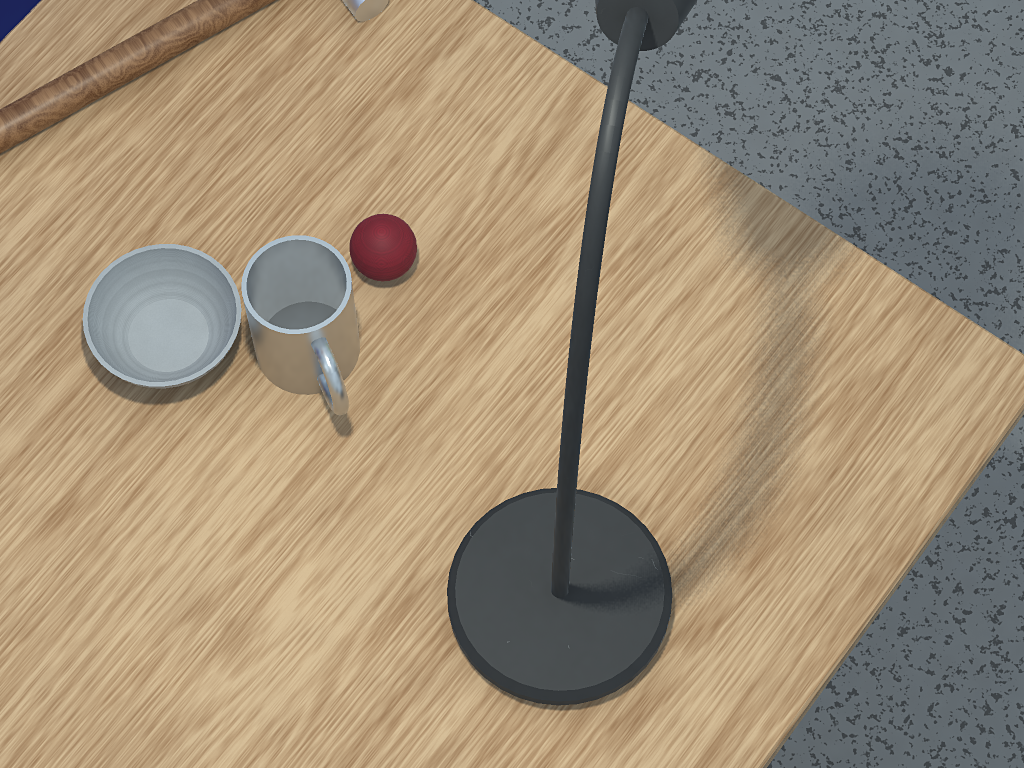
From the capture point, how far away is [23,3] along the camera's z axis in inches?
75.94

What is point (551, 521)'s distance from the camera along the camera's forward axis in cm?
146.7

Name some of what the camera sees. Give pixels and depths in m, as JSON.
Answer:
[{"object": "mug", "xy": [302, 300], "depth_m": 1.540}, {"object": "bowl", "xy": [162, 315], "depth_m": 1.538}]

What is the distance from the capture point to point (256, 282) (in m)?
1.480

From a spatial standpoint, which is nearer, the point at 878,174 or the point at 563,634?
the point at 563,634

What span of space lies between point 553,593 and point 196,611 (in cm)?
21.5

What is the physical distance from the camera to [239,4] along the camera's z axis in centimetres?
161.2

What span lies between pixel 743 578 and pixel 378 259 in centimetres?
30.1

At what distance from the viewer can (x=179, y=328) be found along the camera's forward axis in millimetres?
1534

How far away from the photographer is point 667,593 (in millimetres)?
1450

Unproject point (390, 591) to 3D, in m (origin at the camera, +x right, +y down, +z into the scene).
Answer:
(-0.073, 0.125, 1.467)

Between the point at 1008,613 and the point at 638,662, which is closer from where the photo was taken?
the point at 638,662

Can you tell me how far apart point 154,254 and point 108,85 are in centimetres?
13.7

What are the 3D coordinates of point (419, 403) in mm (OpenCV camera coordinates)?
(-58, 12, 1518)

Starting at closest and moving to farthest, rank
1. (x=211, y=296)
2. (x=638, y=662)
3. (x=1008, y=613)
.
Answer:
(x=638, y=662) < (x=211, y=296) < (x=1008, y=613)

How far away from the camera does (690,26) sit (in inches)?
93.36

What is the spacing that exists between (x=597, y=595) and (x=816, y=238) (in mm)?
288

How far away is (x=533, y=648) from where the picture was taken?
143.4 centimetres
